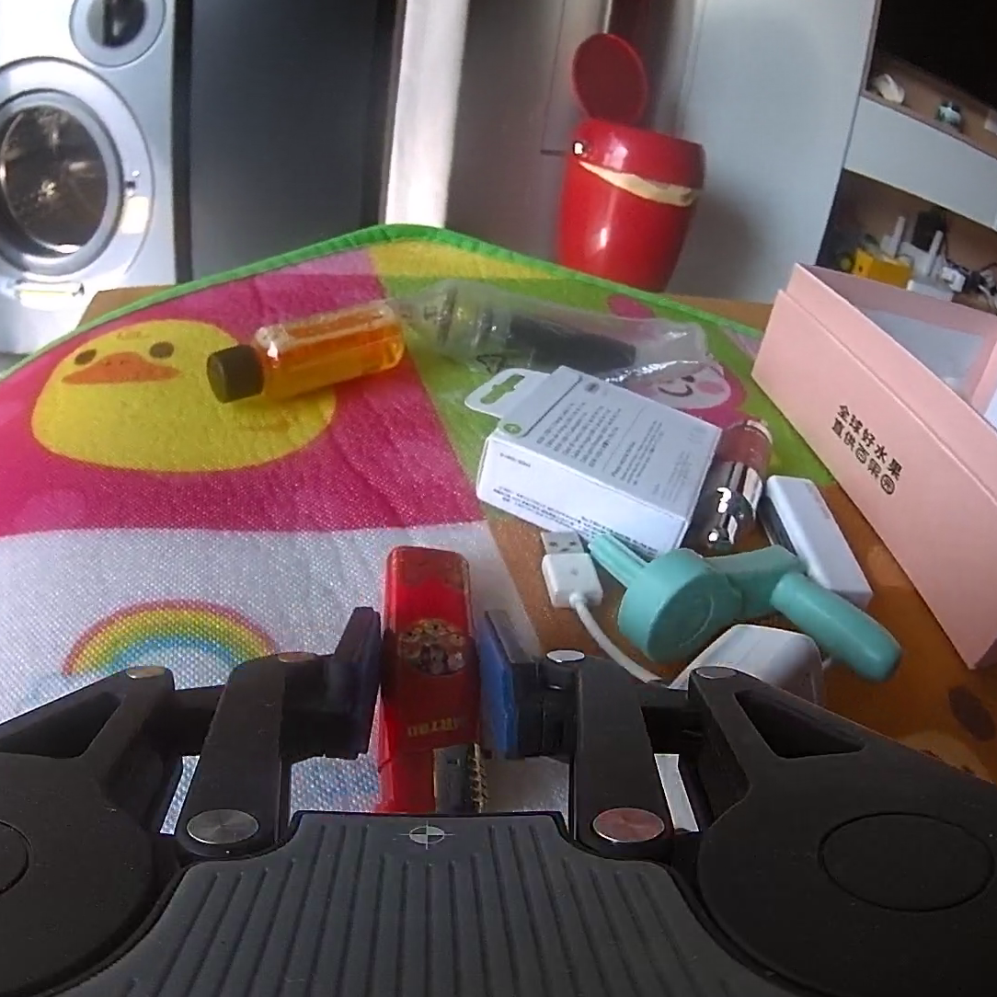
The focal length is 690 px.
Horizontal move in the image needed to bring the orange bottle @ (322, 355) to the white carton @ (598, 461): right.
Distance to the camera of the open washing machine @ (46, 166), compared with the white carton @ (598, 461): farther.
The teal hand fan @ (727, 599) is the target; the vertical direction the orange bottle @ (322, 355) needs to travel in the image is down.
Moving the open washing machine @ (46, 166) over to the box @ (975, 442) requires a horizontal shift in the frame to the right.
If the teal hand fan @ (727, 599) were picked up and set down at the red lighter @ (429, 636), it would have traveled across the image to the left.
Pushing the red bin @ (625, 212) to the red lighter @ (429, 636) moves it, in depth from the camera, closer
The red bin @ (625, 212) lies, in relation to the orange bottle @ (322, 355), on the right side of it in the image.
Toward the open washing machine @ (46, 166), the box @ (975, 442) must move in the image in this vertical direction: up.
